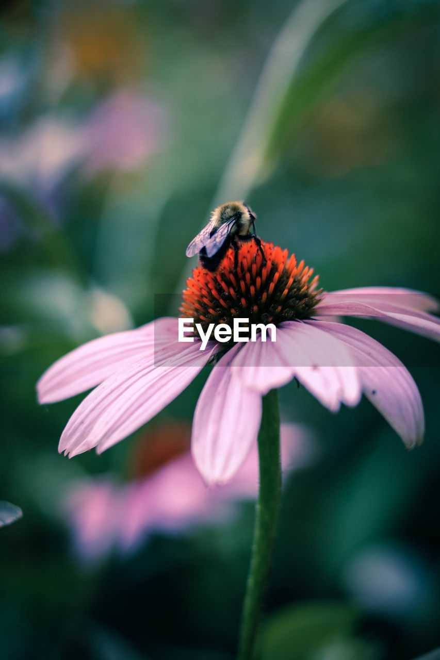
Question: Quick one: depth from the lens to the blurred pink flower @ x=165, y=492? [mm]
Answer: Approximately 220 mm.

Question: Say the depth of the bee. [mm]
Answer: Approximately 137 mm.

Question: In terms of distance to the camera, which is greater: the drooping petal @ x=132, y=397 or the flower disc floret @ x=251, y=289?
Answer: The flower disc floret.

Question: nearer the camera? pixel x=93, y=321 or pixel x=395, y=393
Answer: Pixel x=395, y=393.

